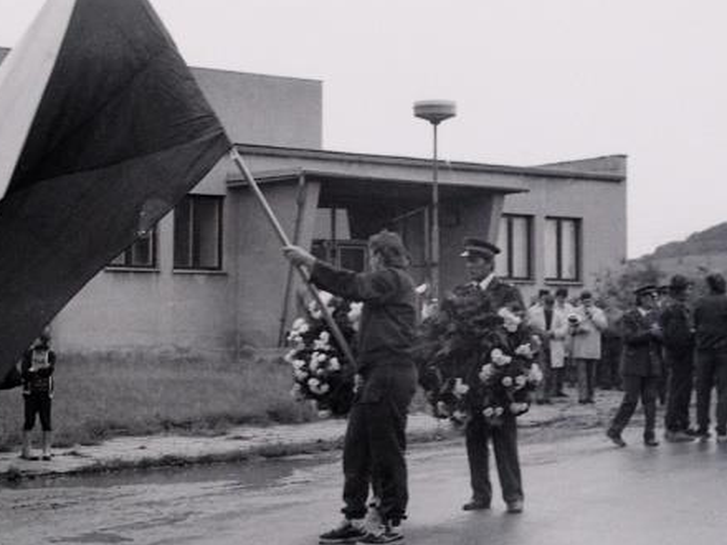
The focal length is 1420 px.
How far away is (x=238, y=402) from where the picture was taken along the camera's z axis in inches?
789

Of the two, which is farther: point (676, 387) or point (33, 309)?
point (676, 387)

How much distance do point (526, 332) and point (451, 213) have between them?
23896 millimetres

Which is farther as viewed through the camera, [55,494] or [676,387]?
[676,387]

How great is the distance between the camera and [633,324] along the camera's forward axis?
54.4 feet

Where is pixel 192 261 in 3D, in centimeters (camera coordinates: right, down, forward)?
(-378, -24, 3154)

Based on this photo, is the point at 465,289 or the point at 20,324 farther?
the point at 465,289

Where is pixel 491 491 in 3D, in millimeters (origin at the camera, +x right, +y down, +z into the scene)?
(1028, 1757, 11453)

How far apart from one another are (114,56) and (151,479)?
21.0ft

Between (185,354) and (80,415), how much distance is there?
441 inches

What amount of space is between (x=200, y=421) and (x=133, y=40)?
10.3m

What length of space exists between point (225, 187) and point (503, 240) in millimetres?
9023

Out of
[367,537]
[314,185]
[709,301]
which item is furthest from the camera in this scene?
[314,185]

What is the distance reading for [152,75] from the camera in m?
8.82

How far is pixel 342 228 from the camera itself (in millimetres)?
35526

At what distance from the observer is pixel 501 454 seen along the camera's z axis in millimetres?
11259

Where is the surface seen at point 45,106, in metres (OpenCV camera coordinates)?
(-1.85, -0.97, 8.30)

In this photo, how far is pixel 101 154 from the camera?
8.59 m

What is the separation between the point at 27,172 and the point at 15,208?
228 millimetres

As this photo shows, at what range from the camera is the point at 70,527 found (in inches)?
424

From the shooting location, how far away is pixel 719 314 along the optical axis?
1704cm

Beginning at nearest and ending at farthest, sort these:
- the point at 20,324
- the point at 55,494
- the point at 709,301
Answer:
the point at 20,324
the point at 55,494
the point at 709,301

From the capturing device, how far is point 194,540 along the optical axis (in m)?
9.96
